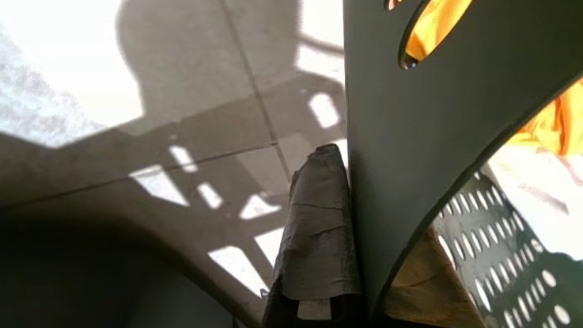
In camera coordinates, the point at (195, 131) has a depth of 458 millimetres.
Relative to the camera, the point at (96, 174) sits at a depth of 489 millimetres.
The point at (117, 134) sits 460 millimetres from the camera.
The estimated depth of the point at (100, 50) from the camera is 411 millimetres.
